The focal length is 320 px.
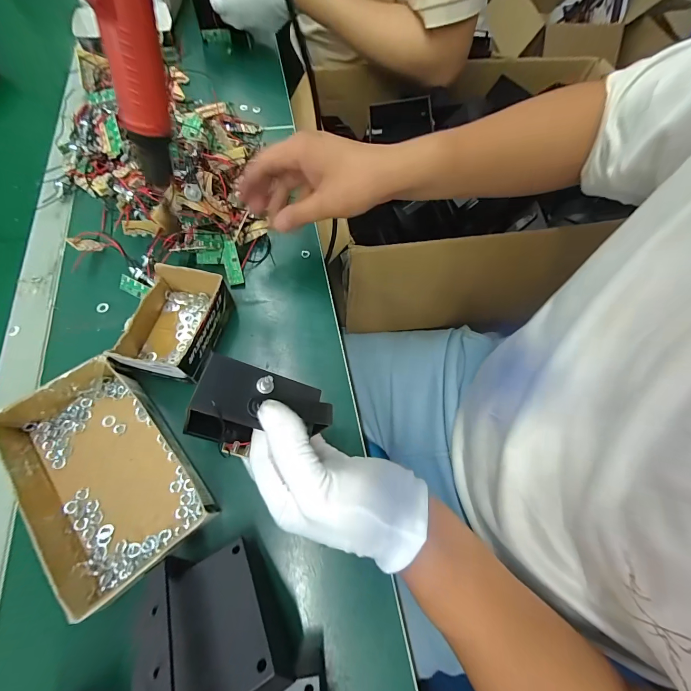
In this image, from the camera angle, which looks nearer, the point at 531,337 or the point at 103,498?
the point at 103,498

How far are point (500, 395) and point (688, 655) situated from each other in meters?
0.205

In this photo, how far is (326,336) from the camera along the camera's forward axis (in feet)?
1.187

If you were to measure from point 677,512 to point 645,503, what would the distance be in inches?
0.81

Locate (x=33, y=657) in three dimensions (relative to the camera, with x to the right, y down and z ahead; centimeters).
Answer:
(-23.7, 23.7, 24.3)

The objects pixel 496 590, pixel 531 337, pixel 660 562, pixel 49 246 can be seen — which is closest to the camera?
pixel 660 562

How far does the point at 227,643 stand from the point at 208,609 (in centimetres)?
2.7

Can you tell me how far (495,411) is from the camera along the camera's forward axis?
0.342 m

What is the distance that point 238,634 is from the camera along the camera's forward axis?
0.203m

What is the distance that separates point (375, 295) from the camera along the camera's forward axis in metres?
0.477

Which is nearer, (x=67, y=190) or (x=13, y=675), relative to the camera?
(x=13, y=675)

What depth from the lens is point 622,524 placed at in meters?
0.212

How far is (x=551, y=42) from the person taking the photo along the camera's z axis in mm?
1376

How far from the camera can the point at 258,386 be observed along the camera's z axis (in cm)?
21.8

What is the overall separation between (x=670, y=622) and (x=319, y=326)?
33.3cm

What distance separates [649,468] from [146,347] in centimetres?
42.1

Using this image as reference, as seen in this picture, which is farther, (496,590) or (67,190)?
(67,190)

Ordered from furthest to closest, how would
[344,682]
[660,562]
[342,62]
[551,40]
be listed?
[551,40], [342,62], [344,682], [660,562]

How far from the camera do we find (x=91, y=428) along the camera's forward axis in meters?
0.296

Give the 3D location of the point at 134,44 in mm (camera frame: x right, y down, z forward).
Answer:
(-136, -194, 206)

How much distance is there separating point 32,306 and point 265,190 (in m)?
0.279

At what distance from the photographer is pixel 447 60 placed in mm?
484

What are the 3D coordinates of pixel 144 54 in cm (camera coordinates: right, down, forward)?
(-13.3, -19.3, 21.2)
